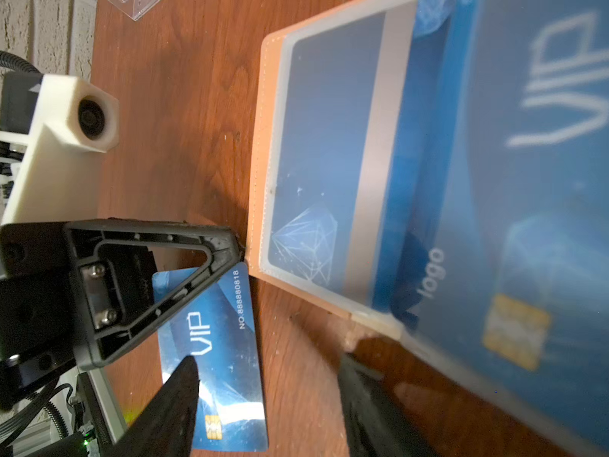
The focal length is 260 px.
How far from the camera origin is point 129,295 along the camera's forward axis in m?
0.129

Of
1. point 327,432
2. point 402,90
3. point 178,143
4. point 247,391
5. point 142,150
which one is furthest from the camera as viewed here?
point 142,150

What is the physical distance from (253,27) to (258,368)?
157 millimetres

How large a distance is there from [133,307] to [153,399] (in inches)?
3.17

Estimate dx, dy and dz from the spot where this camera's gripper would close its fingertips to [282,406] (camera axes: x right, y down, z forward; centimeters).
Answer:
(0.2, 2.4, 1.9)

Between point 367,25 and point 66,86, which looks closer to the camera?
point 367,25

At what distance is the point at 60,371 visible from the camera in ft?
0.376

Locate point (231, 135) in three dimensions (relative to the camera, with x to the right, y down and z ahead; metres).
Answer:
(-0.040, -0.048, 0.136)

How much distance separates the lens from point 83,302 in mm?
115

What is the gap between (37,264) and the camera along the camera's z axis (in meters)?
0.104

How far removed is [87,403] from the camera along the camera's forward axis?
268mm

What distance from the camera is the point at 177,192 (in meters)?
0.172

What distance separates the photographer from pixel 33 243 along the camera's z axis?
0.338 feet

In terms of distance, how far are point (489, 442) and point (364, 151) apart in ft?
0.264

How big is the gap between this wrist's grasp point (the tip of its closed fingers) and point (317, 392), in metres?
0.022

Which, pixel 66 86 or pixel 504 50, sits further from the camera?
pixel 66 86

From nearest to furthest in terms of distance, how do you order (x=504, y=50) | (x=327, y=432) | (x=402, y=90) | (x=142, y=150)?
(x=504, y=50), (x=402, y=90), (x=327, y=432), (x=142, y=150)

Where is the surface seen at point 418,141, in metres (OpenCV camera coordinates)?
(0.029, -0.021, 0.071)

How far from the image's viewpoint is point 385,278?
80 mm

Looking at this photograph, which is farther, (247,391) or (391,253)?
(247,391)

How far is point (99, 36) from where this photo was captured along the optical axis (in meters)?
0.298

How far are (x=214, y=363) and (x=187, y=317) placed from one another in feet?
0.095

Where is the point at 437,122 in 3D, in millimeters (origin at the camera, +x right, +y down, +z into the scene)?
(32, -24, 66)

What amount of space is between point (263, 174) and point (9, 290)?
121 mm

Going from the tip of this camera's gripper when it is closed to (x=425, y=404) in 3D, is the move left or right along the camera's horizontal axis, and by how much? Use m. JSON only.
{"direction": "right", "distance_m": 0.047}

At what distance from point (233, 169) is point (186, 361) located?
0.290 ft

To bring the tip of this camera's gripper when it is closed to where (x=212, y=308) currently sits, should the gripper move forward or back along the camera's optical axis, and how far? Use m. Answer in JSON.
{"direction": "forward", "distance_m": 0.039}
